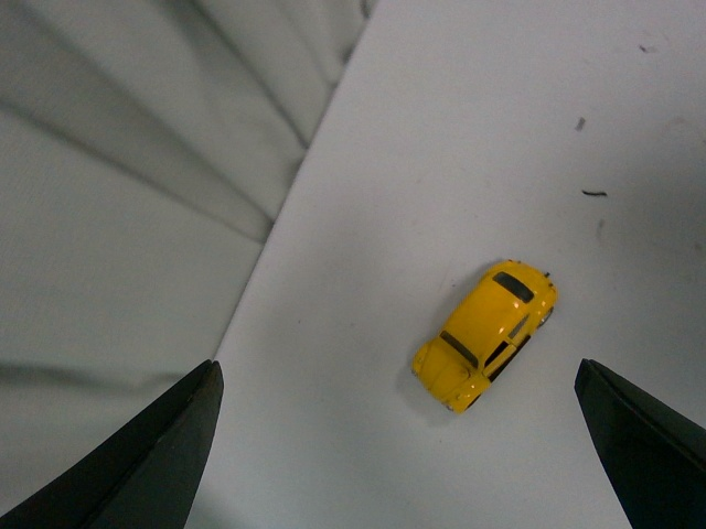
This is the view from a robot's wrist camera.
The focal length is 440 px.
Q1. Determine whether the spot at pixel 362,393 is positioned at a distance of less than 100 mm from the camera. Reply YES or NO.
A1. NO

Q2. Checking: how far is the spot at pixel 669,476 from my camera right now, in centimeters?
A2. That's 7.4 cm.

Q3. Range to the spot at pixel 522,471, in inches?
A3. It's roughly 10.6 in from the lens.

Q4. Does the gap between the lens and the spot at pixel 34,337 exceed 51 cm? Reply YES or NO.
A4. NO

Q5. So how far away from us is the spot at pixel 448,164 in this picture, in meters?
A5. It's 0.344 m away.

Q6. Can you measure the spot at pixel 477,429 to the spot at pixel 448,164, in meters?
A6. About 0.195 m, straight-line.

